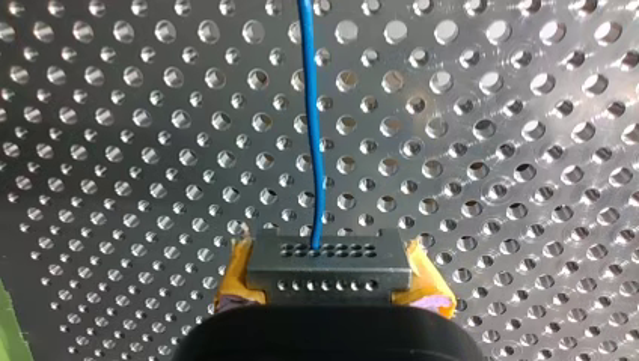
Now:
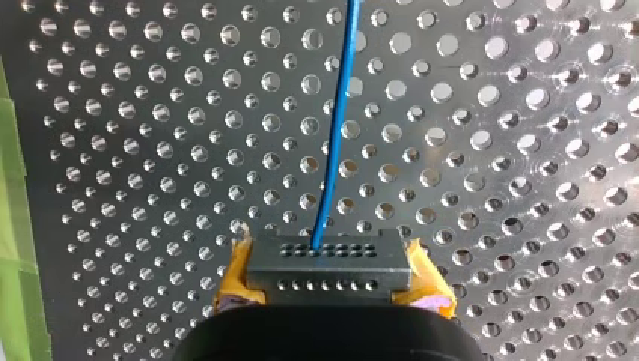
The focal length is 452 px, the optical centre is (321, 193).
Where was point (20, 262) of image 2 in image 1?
out of view
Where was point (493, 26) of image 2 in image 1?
out of view
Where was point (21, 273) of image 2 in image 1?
out of view
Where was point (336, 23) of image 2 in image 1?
out of view
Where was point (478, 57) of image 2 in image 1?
out of view
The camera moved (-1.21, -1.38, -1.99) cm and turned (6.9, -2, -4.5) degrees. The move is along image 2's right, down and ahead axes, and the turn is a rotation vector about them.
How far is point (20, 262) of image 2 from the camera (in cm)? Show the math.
Same point in image 1: out of view, so can't triangulate
Depth by eye ≈ 29.8 cm
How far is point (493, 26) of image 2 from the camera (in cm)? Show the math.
Same point in image 1: out of view, so can't triangulate
Depth by eye ≈ 19.0 cm
